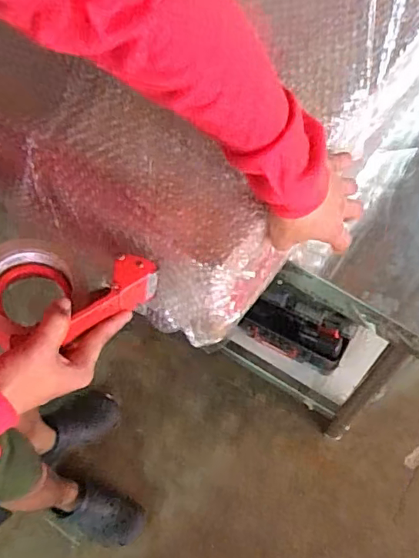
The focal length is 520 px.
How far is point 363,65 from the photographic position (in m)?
0.611

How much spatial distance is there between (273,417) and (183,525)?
35.2 centimetres

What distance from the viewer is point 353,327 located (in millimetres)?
1096

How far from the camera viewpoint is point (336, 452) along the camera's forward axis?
127.6 centimetres

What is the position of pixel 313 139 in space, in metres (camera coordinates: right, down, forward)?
(0.089, -0.116, 0.464)

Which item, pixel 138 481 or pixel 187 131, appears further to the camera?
pixel 138 481

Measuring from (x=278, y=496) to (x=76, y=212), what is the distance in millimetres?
975

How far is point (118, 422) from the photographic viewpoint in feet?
4.171

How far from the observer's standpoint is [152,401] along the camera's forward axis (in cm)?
135.6

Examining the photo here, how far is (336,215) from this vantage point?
53.7 centimetres

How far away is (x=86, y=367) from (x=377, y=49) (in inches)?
18.71

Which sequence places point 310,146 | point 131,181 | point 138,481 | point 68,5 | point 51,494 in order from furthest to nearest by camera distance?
1. point 138,481
2. point 51,494
3. point 131,181
4. point 310,146
5. point 68,5

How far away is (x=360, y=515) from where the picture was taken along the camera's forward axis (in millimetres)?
1195

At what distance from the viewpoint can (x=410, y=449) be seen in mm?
1255

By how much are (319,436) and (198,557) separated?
1.392ft

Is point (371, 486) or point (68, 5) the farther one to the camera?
point (371, 486)

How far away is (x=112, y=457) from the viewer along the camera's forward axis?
1218mm

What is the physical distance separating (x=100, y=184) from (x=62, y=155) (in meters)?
0.049

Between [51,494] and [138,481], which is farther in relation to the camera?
[138,481]

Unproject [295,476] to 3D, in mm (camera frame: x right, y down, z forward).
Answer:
(219, 505, 1260)

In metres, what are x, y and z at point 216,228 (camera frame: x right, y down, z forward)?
(0.007, -0.044, 0.505)

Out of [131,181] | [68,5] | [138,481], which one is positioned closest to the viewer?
[68,5]

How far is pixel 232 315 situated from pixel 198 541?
0.833 meters
